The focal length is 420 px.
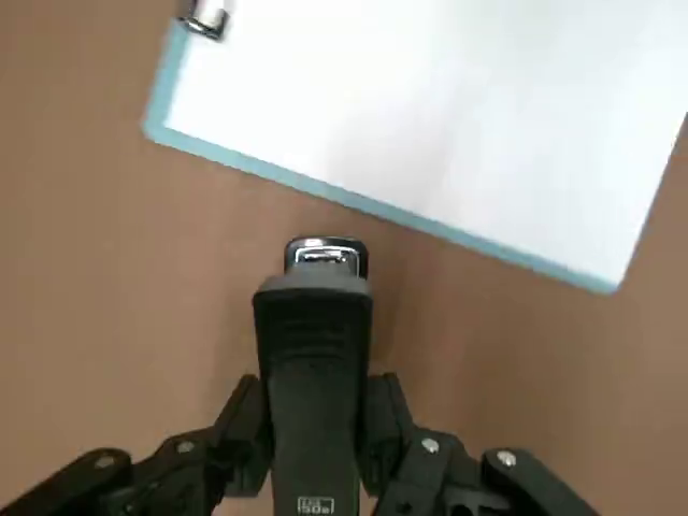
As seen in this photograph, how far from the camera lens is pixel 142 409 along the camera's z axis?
0.25m

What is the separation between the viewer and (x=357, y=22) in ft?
0.77

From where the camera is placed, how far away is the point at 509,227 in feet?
0.84

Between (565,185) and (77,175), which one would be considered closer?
(77,175)

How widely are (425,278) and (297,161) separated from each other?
0.10m

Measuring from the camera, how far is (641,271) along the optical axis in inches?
10.57

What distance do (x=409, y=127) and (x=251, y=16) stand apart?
10.8cm

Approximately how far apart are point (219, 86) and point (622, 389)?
319 millimetres

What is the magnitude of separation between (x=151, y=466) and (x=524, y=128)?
0.25 metres

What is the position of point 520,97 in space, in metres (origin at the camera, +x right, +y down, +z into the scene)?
(0.105, -0.100, 0.249)

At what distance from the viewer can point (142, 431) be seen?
25.2 centimetres

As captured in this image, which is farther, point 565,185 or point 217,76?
point 565,185

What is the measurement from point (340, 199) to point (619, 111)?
0.598 feet

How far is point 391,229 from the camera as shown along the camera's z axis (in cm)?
25.2

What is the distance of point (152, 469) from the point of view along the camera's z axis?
0.09 metres

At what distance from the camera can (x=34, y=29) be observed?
0.736ft

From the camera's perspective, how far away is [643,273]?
0.27 m

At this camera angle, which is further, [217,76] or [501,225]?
[501,225]

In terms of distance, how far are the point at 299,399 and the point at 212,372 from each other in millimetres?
154

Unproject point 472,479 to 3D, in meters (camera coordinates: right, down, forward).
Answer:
(0.028, 0.049, 0.093)

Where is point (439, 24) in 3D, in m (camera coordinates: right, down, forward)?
(0.053, -0.139, 0.240)
